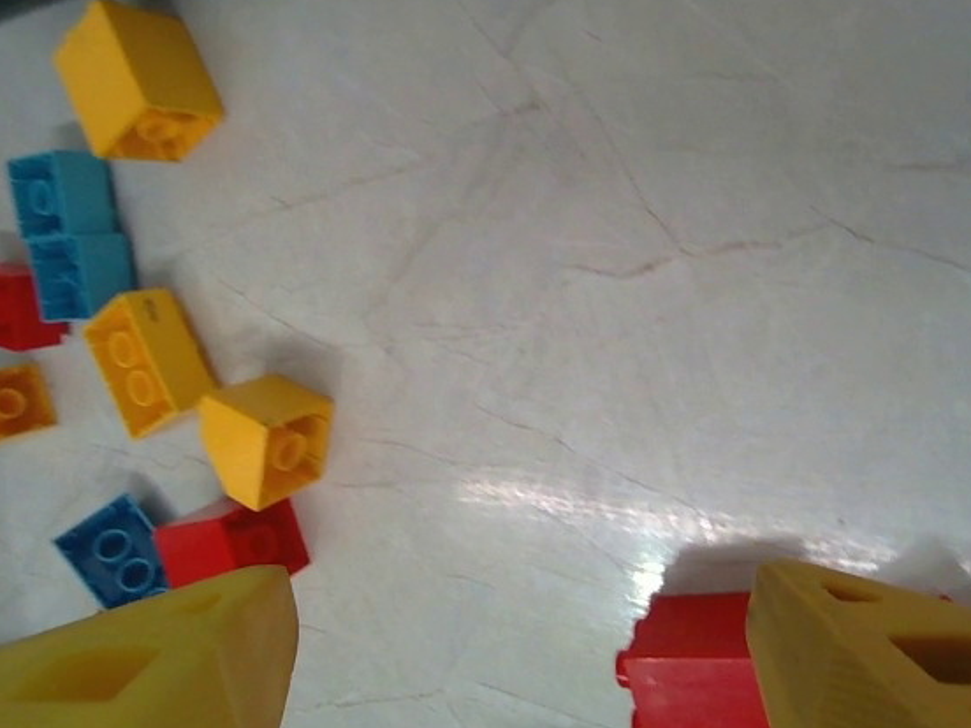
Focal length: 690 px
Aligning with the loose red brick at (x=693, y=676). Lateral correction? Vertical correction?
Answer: 1.7 in to the right, then 2.8 in down
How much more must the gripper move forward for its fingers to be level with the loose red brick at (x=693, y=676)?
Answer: 1.7 in
